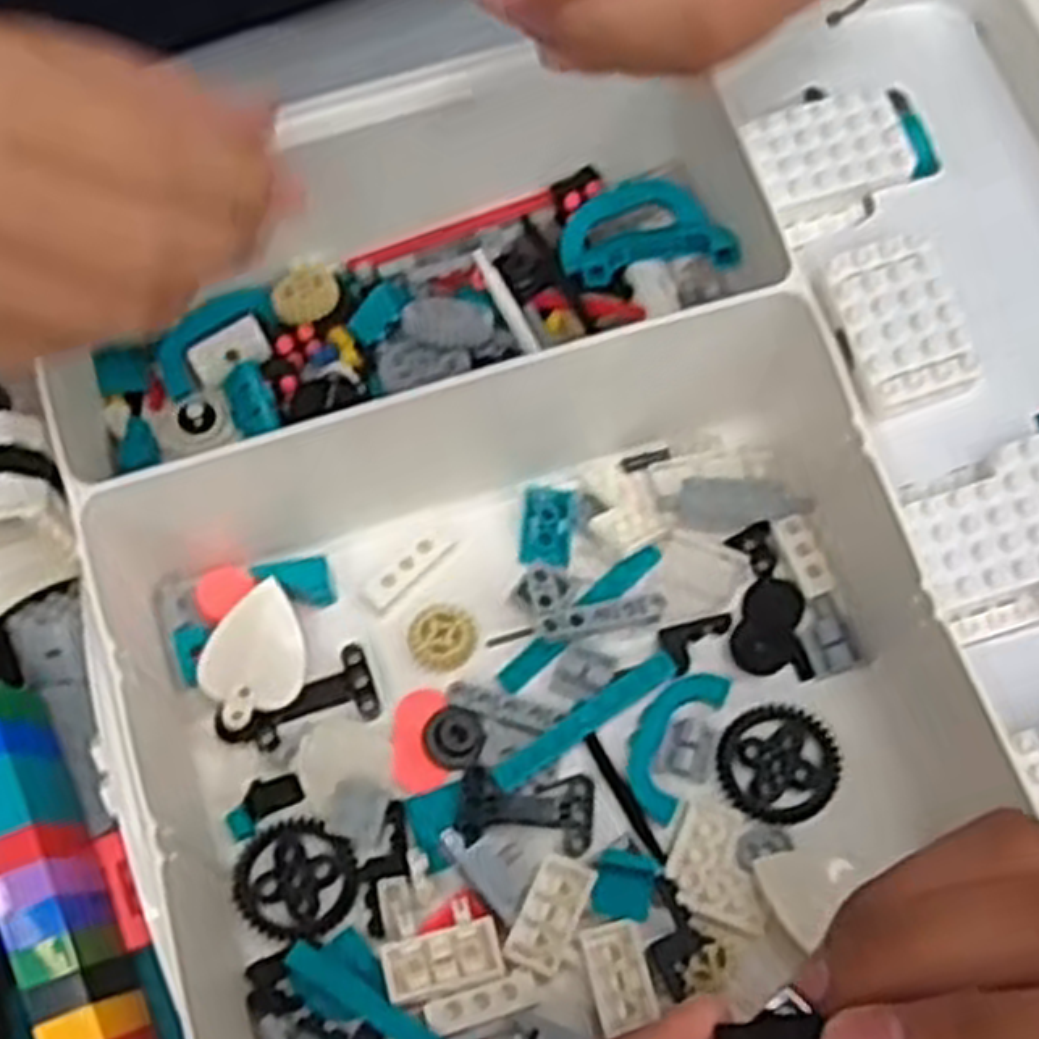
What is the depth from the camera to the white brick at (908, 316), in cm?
35.9
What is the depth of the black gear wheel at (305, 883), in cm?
37.2
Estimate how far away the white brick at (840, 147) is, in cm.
38.4
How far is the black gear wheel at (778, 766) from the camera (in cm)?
38.1
